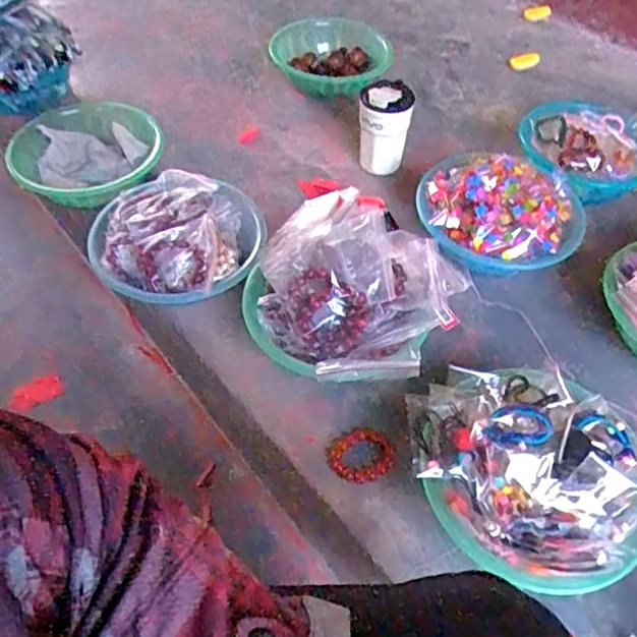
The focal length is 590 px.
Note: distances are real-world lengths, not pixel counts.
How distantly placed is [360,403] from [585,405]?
0.257 meters

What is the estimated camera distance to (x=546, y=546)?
0.555m

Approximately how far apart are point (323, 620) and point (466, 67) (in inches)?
47.78

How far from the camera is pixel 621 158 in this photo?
943 millimetres

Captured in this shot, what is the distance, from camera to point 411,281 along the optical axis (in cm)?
71.9

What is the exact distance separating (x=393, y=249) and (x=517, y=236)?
19.8 cm

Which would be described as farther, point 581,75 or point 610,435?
point 581,75

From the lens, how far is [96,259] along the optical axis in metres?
0.820

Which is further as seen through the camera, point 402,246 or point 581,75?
point 581,75

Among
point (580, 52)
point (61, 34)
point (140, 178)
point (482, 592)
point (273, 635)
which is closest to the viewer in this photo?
point (273, 635)

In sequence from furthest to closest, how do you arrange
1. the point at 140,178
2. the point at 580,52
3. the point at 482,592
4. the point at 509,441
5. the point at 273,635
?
the point at 580,52, the point at 140,178, the point at 509,441, the point at 482,592, the point at 273,635

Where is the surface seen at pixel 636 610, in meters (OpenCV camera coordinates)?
(0.326, 0.298, 0.602)

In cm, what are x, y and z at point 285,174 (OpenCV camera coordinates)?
(-5.9, -25.6, 104.7)

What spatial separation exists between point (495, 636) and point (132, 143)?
96.4 cm

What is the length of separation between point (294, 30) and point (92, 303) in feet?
2.256

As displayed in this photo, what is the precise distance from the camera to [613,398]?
0.752m

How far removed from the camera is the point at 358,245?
0.755 meters

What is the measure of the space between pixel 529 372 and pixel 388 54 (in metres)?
0.712

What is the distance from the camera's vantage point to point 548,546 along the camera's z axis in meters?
0.555

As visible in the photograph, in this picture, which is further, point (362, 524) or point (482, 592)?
point (362, 524)

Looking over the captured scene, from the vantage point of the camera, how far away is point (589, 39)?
4.277 feet

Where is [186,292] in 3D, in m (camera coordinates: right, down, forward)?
(-0.177, -0.035, 0.788)

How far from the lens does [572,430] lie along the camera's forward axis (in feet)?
1.981
